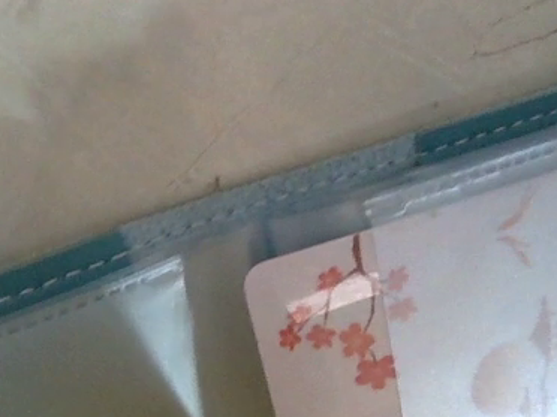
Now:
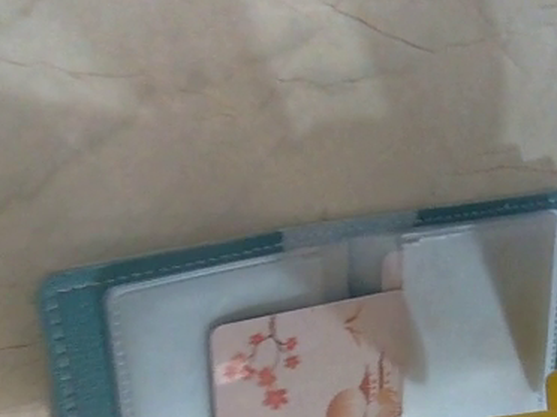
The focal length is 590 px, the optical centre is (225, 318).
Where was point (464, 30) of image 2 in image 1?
out of view
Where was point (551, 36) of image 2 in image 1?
out of view
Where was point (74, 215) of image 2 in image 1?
out of view
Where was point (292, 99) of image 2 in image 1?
out of view
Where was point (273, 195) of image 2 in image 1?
[102, 174]
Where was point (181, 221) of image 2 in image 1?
out of view
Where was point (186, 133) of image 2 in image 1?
out of view
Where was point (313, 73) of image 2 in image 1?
out of view
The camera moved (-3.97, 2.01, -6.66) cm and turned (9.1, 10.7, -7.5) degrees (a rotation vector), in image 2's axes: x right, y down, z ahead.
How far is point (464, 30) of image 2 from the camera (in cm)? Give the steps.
In image 1: out of view, so can't triangulate
Depth by eye ≈ 14.9 cm
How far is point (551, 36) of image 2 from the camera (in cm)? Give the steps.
In image 1: out of view, so can't triangulate
Depth by eye ≈ 15.9 cm
